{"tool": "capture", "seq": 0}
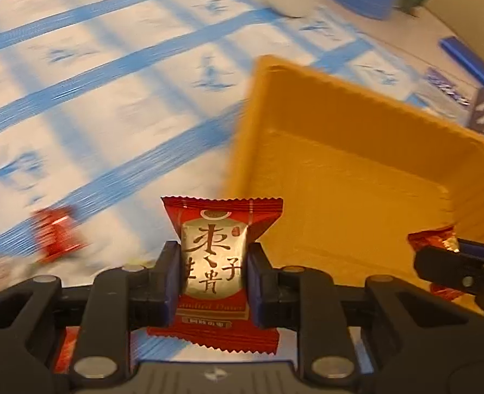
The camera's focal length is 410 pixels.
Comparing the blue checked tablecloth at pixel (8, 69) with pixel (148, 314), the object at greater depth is the blue checked tablecloth at pixel (8, 69).
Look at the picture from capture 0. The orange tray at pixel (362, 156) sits 16 in from the camera.
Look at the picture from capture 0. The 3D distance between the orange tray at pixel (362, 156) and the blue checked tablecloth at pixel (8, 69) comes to 15 in.
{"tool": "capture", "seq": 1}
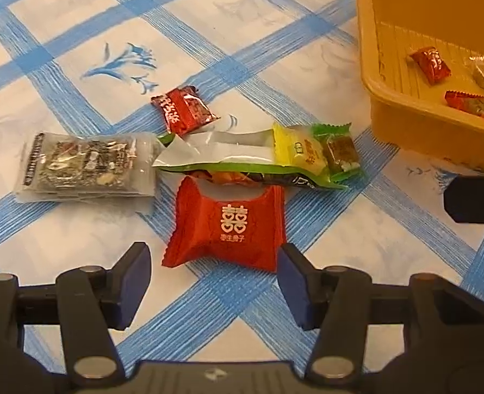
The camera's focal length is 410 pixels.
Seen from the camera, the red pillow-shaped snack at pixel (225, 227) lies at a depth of 8 in.
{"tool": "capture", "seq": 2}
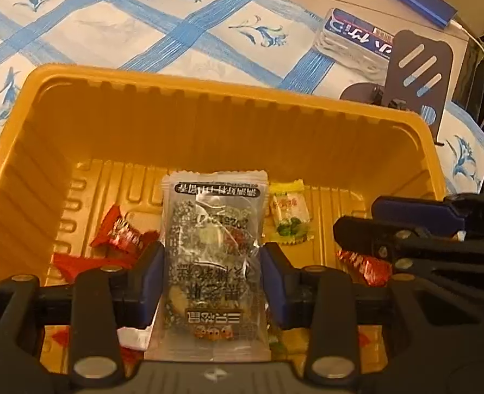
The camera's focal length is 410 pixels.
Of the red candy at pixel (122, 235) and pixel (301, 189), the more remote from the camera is pixel (301, 189).
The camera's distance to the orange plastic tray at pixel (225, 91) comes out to 10 in.
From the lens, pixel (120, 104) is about 10 in away.
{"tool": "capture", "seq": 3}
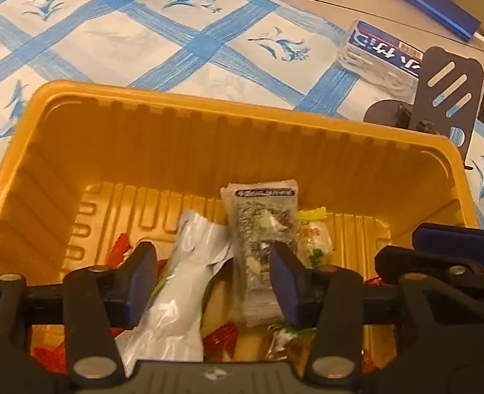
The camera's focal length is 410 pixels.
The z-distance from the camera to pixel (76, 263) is 9 in.
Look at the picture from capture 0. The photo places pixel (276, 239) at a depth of 13 in.
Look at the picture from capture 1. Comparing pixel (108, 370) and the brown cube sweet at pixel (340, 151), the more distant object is the brown cube sweet at pixel (340, 151).
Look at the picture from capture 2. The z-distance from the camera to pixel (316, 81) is 14 in.
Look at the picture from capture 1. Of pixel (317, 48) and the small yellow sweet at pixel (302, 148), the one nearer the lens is the small yellow sweet at pixel (302, 148).
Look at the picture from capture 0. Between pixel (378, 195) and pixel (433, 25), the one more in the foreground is pixel (378, 195).
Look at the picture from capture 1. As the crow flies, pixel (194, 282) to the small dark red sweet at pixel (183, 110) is 4 in.
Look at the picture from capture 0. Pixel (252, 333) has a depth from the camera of 6 in.
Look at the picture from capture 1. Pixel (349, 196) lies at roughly 10 in from the camera.
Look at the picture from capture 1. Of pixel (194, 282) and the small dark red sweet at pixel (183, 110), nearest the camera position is pixel (194, 282).
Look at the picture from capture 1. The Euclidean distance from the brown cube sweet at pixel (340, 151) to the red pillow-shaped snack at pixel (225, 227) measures 4 in.
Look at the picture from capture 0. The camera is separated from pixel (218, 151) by 14 in.
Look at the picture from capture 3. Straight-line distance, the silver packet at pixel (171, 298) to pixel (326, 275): 5 in.
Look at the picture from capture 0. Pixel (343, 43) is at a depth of 21 in.
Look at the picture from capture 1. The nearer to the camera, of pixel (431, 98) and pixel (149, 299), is pixel (149, 299).
